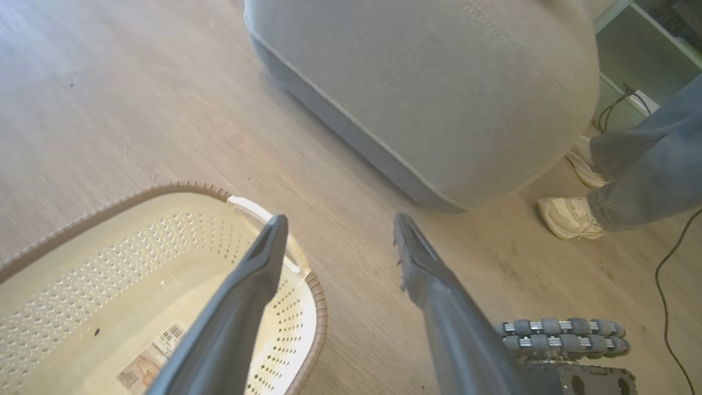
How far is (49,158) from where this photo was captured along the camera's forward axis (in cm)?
37.0

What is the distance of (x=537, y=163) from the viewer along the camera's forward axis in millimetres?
378

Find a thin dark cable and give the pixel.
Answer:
[666, 317]

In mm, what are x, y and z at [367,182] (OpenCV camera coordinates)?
(39, -16, 571)

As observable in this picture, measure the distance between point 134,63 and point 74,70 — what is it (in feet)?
0.309

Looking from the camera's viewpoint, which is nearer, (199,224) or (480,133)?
(199,224)

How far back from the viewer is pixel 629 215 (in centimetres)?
62.0

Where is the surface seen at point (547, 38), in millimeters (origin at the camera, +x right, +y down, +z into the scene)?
(237, -181, 310)

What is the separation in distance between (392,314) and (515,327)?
0.591 feet

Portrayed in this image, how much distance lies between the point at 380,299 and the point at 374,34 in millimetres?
409

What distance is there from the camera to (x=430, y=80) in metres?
0.362

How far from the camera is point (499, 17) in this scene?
12.10 inches

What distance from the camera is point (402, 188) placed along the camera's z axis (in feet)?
1.751

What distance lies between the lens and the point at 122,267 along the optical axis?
0.287 m

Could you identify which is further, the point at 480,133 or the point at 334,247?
the point at 334,247

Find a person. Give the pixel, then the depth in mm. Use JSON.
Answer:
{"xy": [647, 159], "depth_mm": 585}

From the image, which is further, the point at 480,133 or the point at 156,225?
the point at 480,133

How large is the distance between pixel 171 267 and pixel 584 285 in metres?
0.901

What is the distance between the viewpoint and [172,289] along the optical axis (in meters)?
0.340
